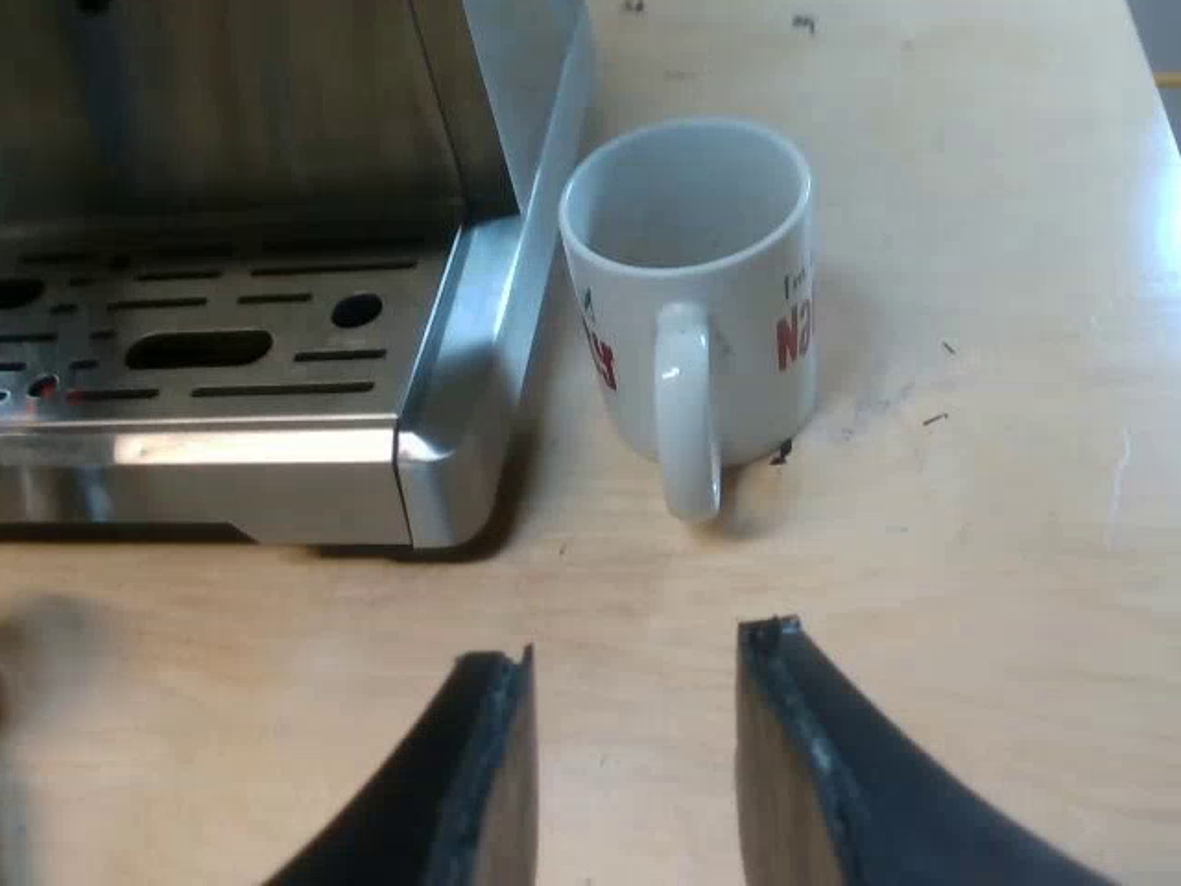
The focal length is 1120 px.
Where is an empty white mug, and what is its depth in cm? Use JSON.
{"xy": [692, 277], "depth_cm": 33.6}
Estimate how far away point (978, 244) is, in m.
0.459
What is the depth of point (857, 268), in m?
0.462
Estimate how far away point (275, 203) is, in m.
0.450
